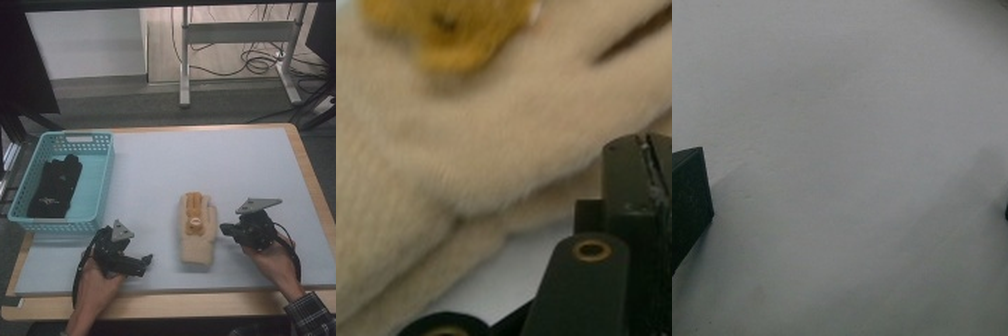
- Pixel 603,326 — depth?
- 5.4 cm
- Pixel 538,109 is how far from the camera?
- 13.1 cm
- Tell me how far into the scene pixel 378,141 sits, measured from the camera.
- 13.9 cm
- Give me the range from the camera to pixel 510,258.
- 14.2 cm
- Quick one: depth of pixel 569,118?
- 12.2 cm
